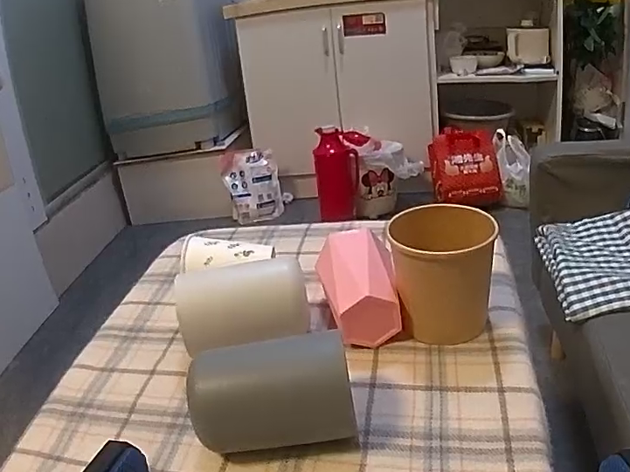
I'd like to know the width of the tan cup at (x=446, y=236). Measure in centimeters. approx. 7.3 cm
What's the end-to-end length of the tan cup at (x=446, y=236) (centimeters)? approx. 12.1 cm
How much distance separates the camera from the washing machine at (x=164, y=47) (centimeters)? approx. 170.5 cm
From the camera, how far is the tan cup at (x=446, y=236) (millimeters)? approx. 466 mm
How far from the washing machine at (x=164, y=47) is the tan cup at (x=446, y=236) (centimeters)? approx. 170.8 cm
